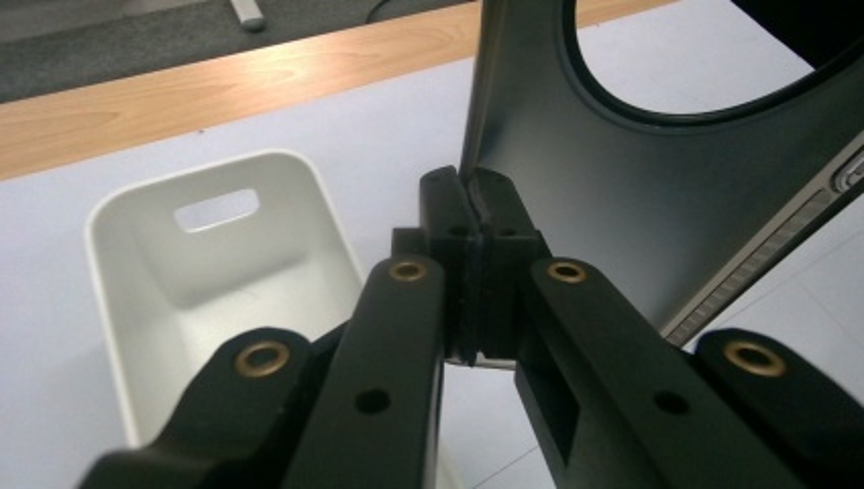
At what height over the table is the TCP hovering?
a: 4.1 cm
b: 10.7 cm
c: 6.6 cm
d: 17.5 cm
d
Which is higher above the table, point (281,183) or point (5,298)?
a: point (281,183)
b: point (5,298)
a
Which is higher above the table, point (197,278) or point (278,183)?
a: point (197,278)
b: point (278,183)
b
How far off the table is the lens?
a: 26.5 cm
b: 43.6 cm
a
